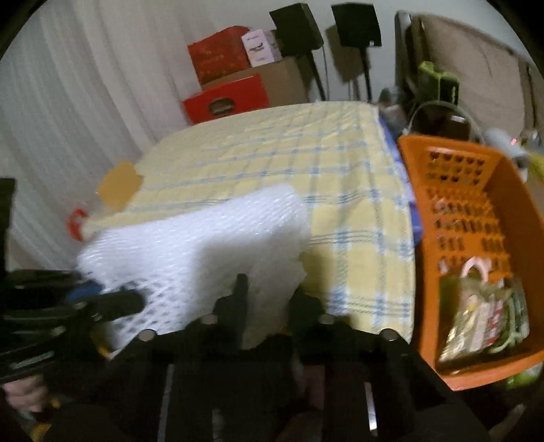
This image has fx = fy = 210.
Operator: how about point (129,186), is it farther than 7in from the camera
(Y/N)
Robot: Y
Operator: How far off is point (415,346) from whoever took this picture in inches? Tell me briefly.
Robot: About 3.9in from the camera.
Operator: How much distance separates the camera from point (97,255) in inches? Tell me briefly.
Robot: About 4.8in.
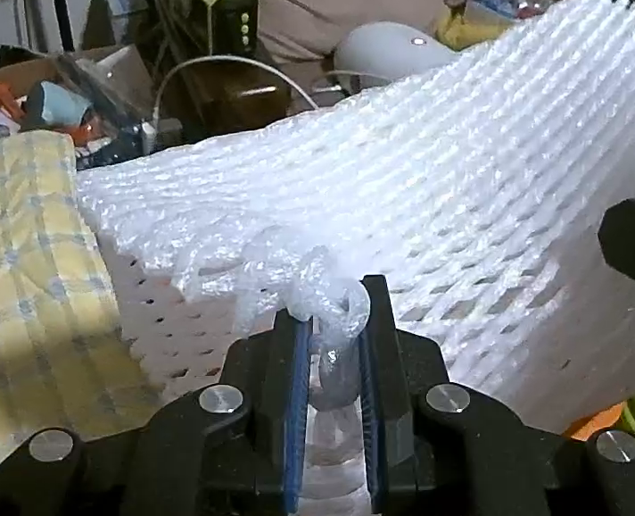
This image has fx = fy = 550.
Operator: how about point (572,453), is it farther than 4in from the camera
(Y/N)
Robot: N
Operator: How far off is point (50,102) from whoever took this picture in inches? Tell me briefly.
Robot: About 27.8in from the camera.
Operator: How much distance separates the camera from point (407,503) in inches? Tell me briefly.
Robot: About 2.9in.
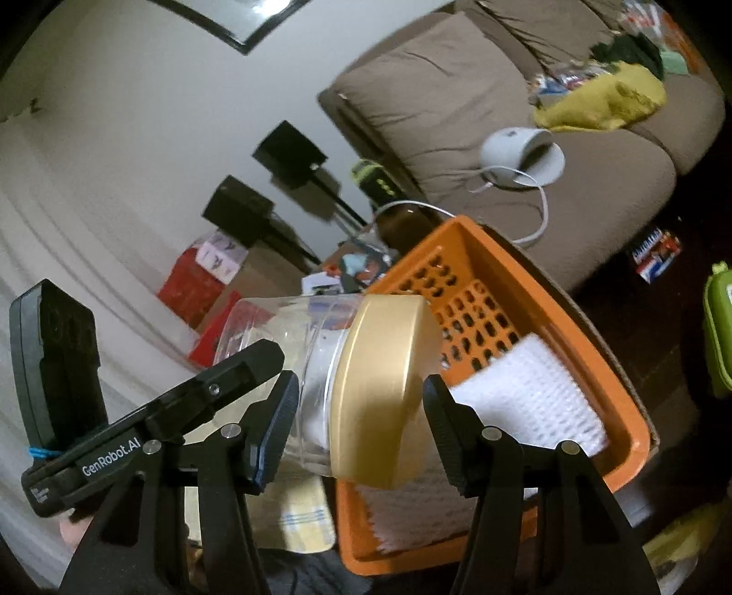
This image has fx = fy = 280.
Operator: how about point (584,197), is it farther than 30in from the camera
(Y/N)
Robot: N
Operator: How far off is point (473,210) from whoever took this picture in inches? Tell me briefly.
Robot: About 22.8in from the camera.
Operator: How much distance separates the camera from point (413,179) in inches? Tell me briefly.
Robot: About 29.9in.
